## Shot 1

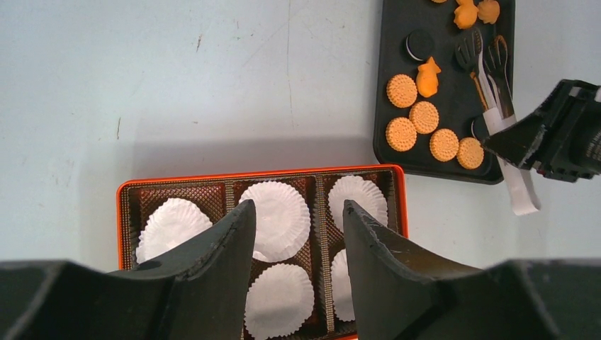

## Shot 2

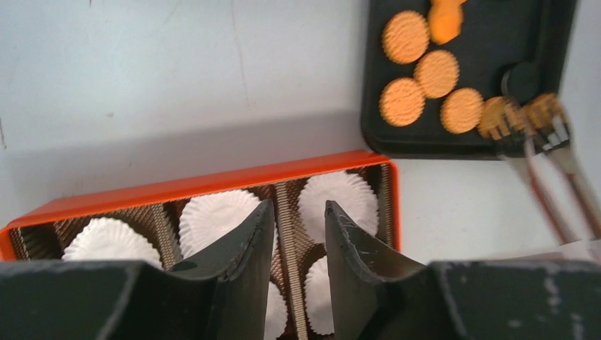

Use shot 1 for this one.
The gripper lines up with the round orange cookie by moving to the right.
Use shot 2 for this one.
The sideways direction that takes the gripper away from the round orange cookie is left.
